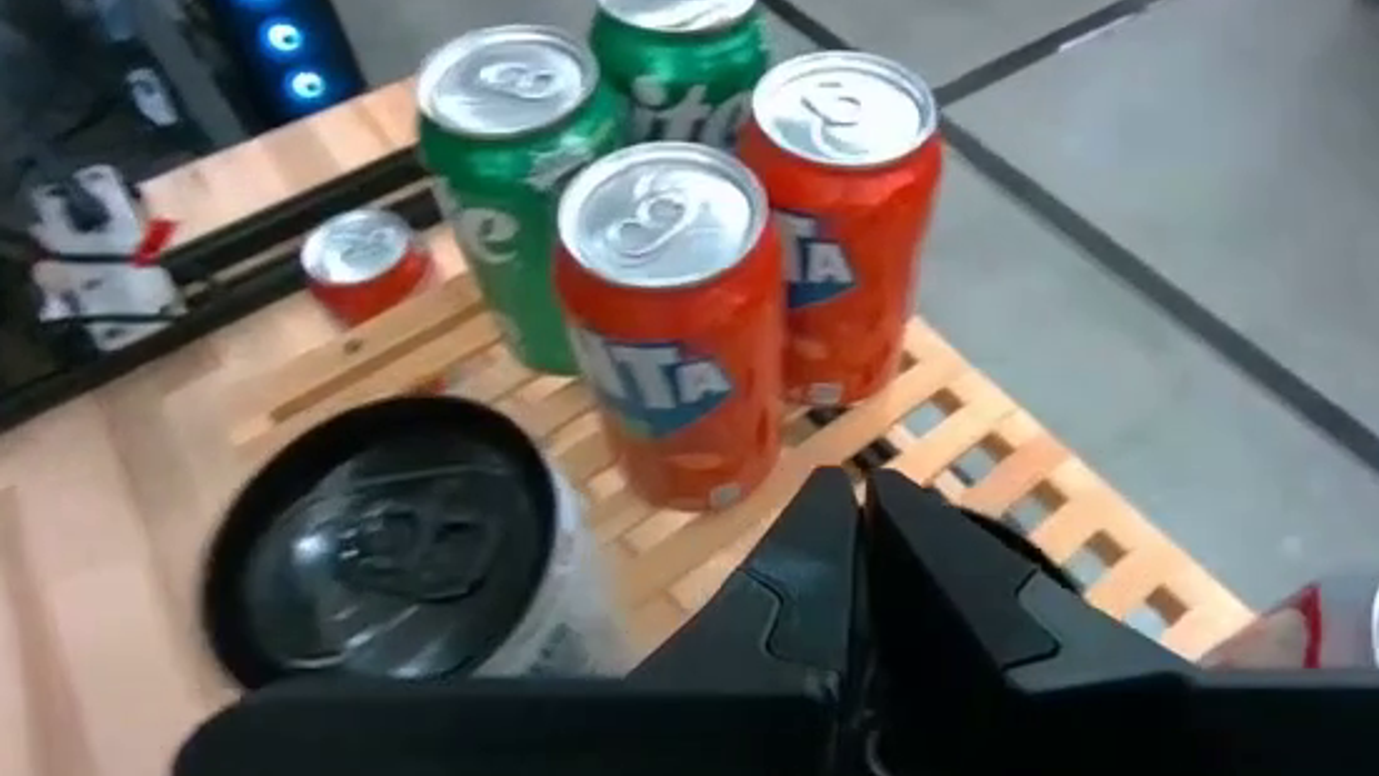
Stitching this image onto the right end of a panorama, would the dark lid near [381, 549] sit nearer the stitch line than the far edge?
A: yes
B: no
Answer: A
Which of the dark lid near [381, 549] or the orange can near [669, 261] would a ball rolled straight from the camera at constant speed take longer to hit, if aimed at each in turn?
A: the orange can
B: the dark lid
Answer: A
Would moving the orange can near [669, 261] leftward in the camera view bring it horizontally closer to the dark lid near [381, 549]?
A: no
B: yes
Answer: B
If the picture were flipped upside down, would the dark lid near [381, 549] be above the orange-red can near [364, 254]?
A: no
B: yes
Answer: B
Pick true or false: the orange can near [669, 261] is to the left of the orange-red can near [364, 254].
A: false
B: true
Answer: A
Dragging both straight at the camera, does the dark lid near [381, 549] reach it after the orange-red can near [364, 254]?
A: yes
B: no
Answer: B
